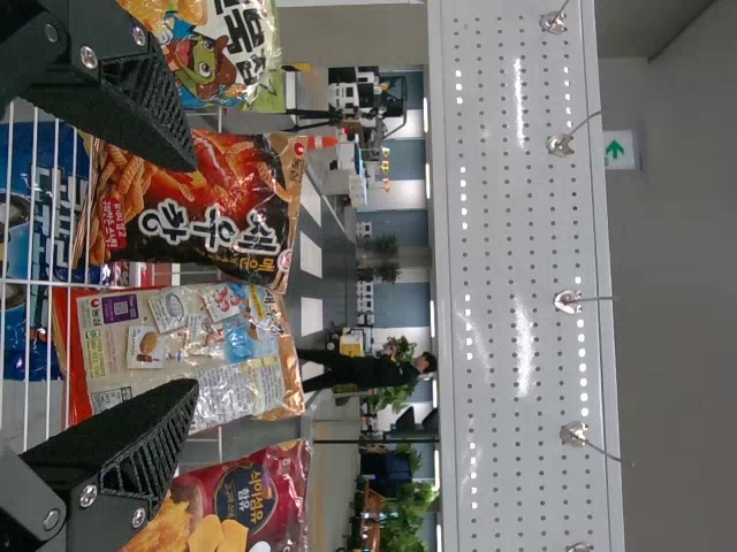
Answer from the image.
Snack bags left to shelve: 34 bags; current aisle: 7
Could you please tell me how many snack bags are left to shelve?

34 bags

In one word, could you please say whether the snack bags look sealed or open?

Sealed

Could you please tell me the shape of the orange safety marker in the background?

A cone

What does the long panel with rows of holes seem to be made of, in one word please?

Metal

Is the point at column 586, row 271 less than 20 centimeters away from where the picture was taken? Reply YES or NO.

NO

